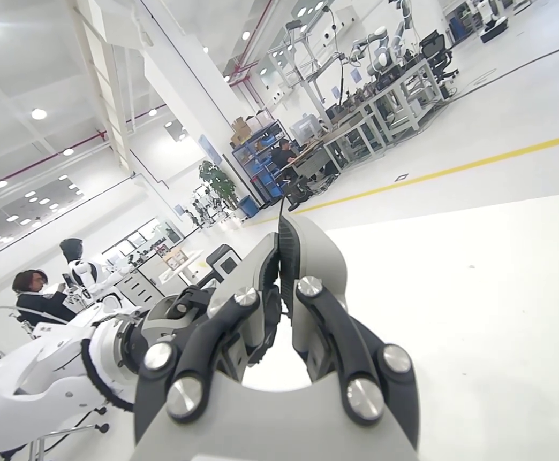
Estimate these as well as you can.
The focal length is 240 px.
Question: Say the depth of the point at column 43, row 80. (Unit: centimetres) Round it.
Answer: roughly 451 cm

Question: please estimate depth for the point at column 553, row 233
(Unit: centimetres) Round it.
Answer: roughly 35 cm

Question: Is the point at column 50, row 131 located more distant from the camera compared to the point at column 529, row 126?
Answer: yes

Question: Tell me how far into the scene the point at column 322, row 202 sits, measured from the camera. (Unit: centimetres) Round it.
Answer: roughly 356 cm

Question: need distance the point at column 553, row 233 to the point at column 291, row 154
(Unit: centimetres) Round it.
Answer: roughly 442 cm

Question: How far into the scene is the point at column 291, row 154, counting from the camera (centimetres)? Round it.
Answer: roughly 453 cm

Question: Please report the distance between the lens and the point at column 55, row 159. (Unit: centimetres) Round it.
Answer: roughly 583 cm

